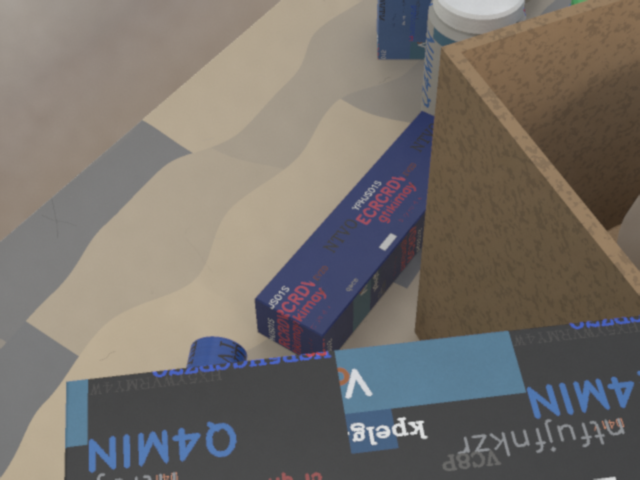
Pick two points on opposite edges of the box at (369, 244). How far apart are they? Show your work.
Physical span ≈ 5.6 cm
Opposite edges: (332, 212), (400, 272)
Apparent span = √((400 - 332)² + (272 - 212)²) = 91 px
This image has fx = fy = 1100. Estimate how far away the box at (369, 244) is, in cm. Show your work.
Distance = focal length × physical span / apparent span = 1100 × 5.6 / 91 = 67.7 cm
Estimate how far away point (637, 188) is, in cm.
63.5
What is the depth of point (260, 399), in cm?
28.0
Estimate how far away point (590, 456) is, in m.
0.269
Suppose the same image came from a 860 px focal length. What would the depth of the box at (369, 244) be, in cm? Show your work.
Distance = focal length × physical span / apparent span = 860 × 5.6 / 91 = 52.9 cm
